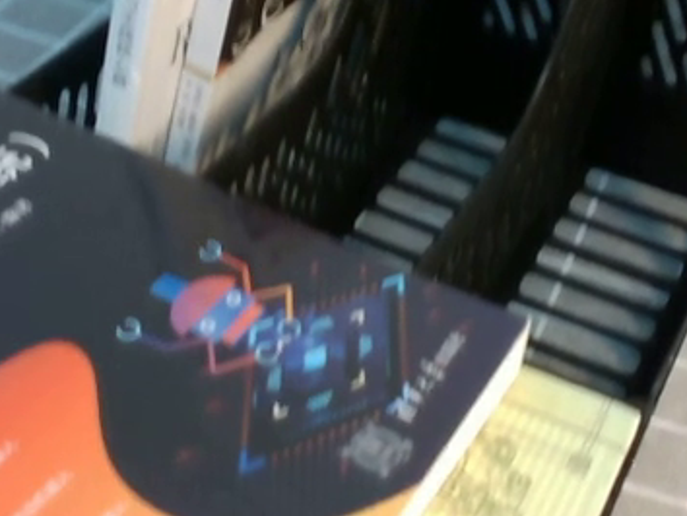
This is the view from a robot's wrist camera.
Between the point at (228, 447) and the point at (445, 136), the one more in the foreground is the point at (228, 447).
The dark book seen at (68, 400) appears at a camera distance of 30 centimetres.
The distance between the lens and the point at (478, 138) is 63 centimetres.
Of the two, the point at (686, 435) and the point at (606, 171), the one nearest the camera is the point at (686, 435).
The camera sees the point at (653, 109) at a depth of 59 centimetres.
